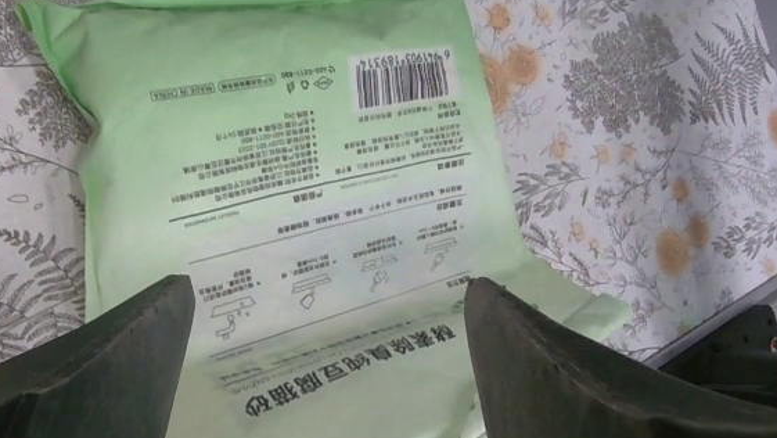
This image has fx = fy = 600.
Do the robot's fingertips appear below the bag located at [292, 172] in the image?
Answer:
yes
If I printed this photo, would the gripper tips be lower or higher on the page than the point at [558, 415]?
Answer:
higher
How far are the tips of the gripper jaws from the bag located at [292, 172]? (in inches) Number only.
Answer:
7
